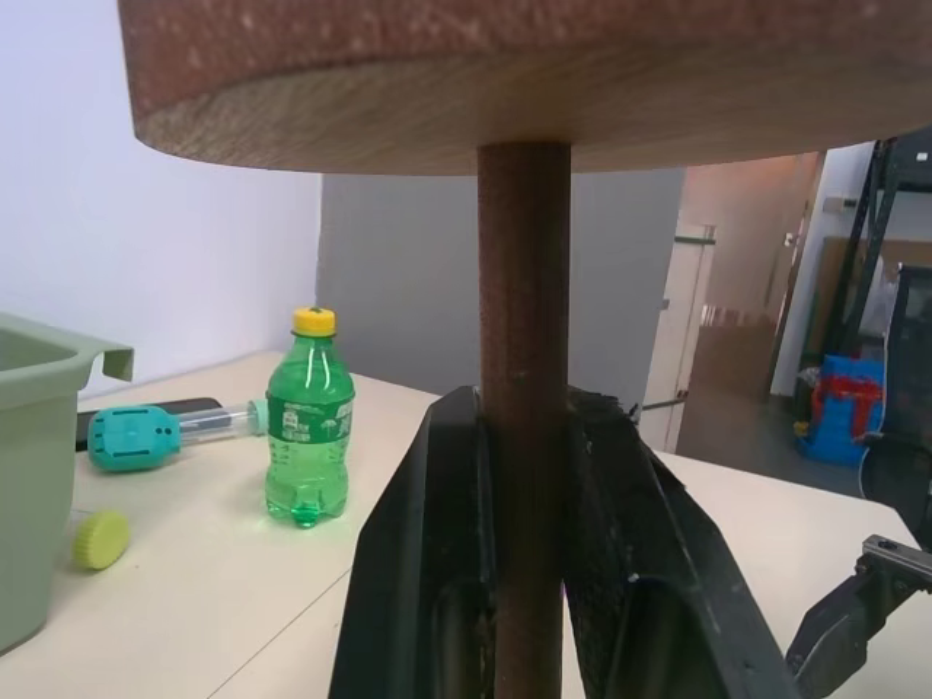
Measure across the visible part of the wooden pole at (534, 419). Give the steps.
True size ≈ 1.1 cm
Opposite edges: (485, 419), (564, 419)
Size in pixels = 564 − 485 = 79 px
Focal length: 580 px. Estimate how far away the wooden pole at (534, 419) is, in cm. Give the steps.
Distance = focal length × true size / size in pixels = 580 × 1.1 / 79 = 8.1 cm
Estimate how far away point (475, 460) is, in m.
0.071
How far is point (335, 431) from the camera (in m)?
0.424
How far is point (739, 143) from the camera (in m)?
0.078
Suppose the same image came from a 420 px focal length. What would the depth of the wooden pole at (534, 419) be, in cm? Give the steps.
Distance = focal length × true size / size in pixels = 420 × 1.1 / 79 = 5.8 cm
